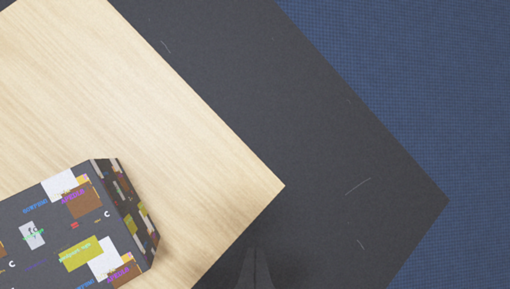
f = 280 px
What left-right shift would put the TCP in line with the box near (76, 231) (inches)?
It comes to 4.8 in to the left.
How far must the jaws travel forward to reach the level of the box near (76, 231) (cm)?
Around 3.6 cm to go.
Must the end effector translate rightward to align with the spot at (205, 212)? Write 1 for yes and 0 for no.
0
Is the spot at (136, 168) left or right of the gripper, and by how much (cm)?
Approximately 11.9 cm to the left.
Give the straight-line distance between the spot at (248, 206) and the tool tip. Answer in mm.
Close to 155 mm.
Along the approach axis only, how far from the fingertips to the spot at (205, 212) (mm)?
It's 134 mm.
